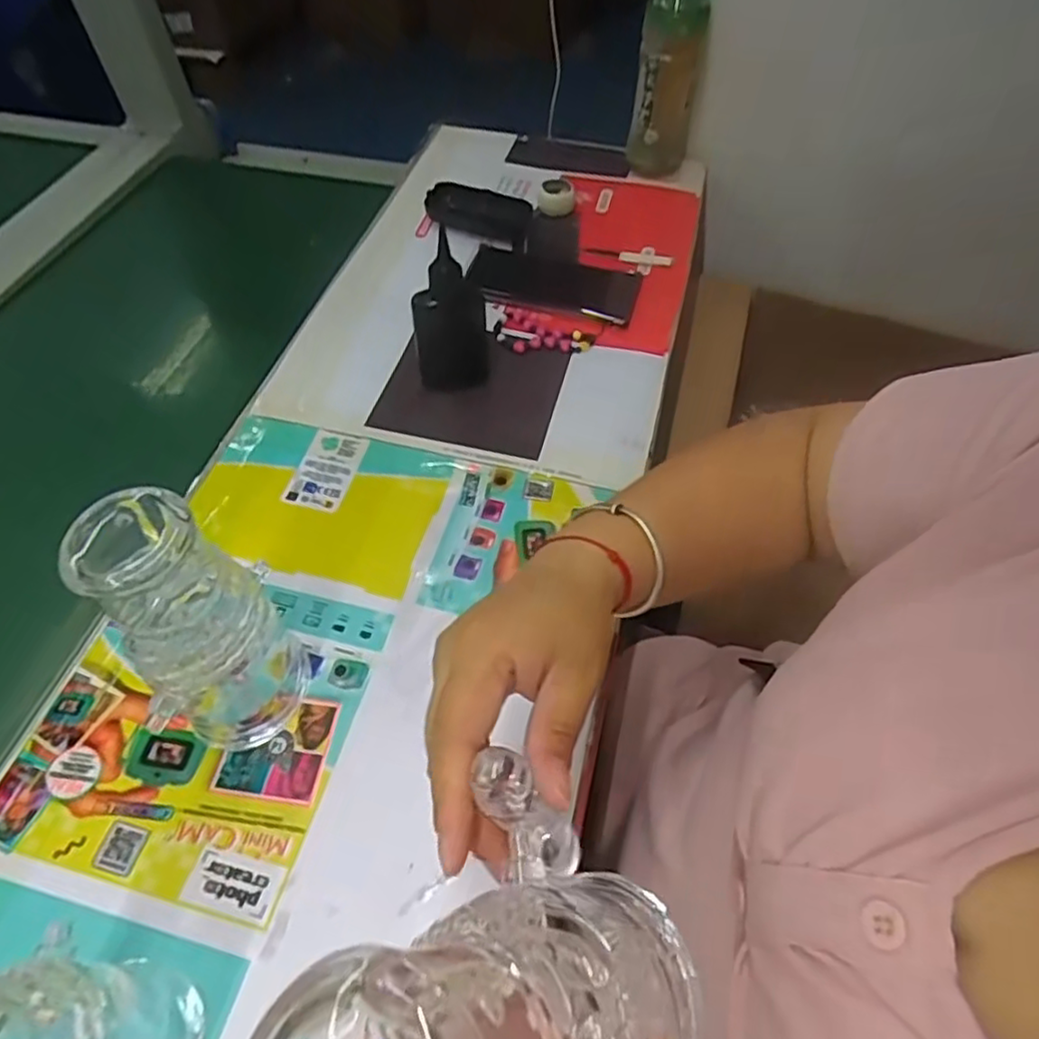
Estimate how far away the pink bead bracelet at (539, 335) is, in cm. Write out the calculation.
Opposite edges: (498, 308), (594, 343)
Actual size ≈ 9.3 cm
Size in the image = √((594 − 498)² + (343 − 308)²) = 102 px
Focal length ≈ 670 px
Depth = focal length × actual size ÷ size in the image = 670 × 9.3 ÷ 102 = 61.1 cm
